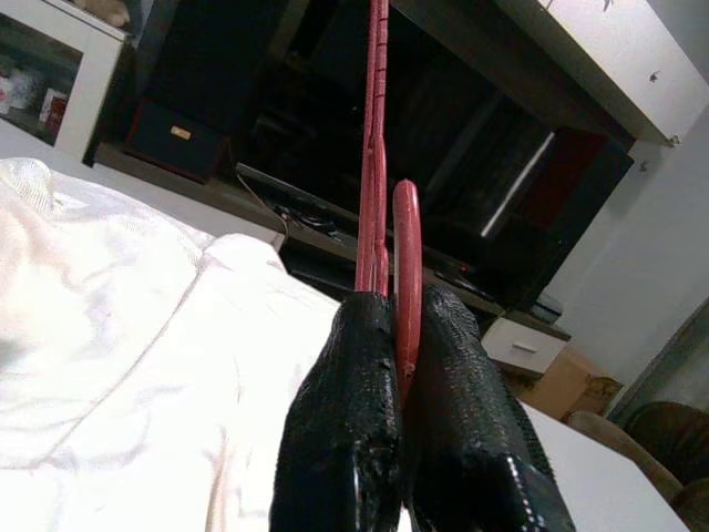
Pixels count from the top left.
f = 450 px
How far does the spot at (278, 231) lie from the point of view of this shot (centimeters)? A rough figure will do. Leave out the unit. 136
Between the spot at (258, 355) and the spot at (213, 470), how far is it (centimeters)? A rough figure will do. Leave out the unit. 13
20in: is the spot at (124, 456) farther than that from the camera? no
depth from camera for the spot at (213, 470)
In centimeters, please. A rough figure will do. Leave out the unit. 23
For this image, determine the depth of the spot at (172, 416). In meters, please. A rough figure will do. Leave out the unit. 0.25
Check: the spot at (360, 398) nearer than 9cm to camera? yes
